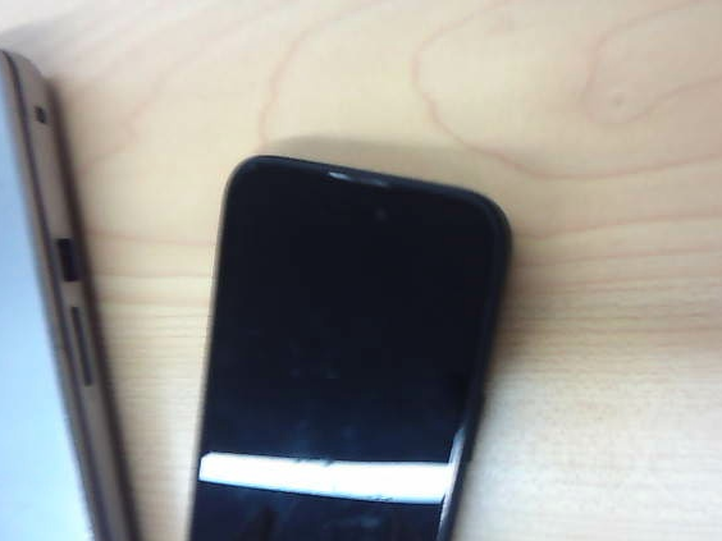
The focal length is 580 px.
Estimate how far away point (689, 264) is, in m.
0.14
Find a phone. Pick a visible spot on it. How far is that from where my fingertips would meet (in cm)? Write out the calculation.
Where the fingertips would meet: at (334, 531), depth ~ 9.6 cm
Phone: at (360, 278), depth ~ 15.2 cm
Ahead = object depth - fingertip depth = 15.2 - 9.6 = 5.6 cm
Right of the fingertips ~ 0.1 cm
Down from the fingertips ~ -4.4 cm
Straight-line distance = sqrt(ahead**2 + right**2 + down**2) = sqrt(5.6**2 + 0.1**2 + (-4.4)**2) = 7.1 cm
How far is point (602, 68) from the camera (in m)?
0.14
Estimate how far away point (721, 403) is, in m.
0.14
